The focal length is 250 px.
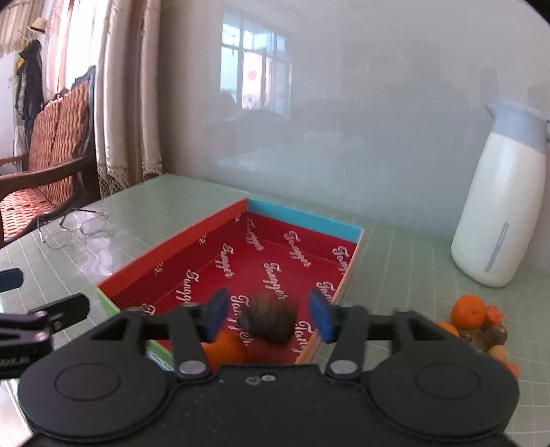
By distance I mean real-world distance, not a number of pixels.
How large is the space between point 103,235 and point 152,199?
157 millimetres

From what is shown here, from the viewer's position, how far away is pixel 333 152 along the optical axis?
454 mm

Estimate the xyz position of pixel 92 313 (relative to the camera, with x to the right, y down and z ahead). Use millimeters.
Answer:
(-185, 83, 215)

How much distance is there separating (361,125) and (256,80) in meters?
0.237

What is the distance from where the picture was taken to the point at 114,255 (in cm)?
30.7

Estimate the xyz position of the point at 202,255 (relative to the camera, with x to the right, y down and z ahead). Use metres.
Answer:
(-0.078, 0.024, 0.294)

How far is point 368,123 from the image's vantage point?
39.8 cm

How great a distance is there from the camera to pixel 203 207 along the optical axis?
45.4 cm

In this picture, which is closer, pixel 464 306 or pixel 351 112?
pixel 464 306

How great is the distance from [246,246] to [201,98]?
42.9 cm

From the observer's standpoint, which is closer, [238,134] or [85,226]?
[85,226]

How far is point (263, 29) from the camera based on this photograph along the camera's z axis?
41.0 centimetres

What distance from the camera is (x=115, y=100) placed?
52.0 cm

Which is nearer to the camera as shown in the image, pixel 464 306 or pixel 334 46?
pixel 464 306

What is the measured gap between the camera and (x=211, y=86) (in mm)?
526

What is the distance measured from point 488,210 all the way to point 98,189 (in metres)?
0.963

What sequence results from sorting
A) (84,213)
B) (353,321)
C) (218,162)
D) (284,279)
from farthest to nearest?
(218,162)
(84,213)
(284,279)
(353,321)

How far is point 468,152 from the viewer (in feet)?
1.049

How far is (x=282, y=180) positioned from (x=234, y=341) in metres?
0.409

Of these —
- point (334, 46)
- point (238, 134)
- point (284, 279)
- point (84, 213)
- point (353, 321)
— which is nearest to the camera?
point (353, 321)

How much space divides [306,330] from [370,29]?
1.574 feet

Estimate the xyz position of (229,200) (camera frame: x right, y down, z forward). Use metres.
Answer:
(-0.075, -0.065, 0.487)

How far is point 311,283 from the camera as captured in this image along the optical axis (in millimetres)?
284
